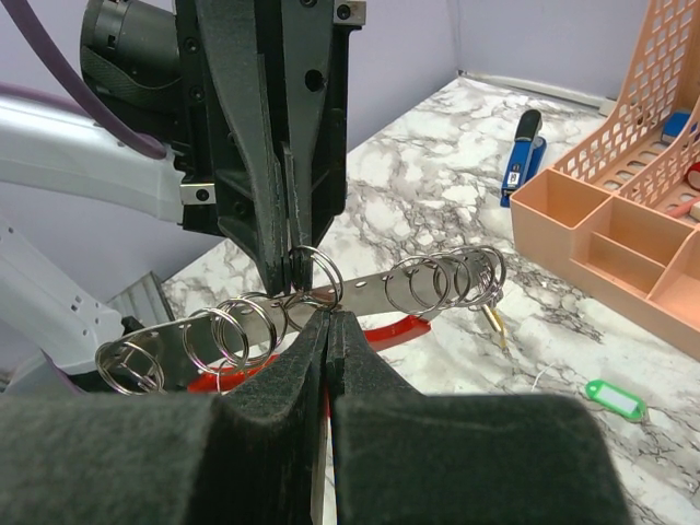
Work out how far pixel (656, 498) is from the camera's viewpoint.
Answer:
34.0 centimetres
Check which of pixel (142, 222) and pixel (423, 55) is farther from the camera.
Answer:
Pixel (423, 55)
Please compare pixel (590, 86) and pixel (289, 109) and say which is nearer to the camera.
Answer:
Pixel (289, 109)
Which of pixel (306, 158) and pixel (594, 165) is at the front, depth-wise?
Answer:
Pixel (306, 158)
what's the real distance pixel (594, 165) to pixel (306, 158)
Answer:
51.5 centimetres
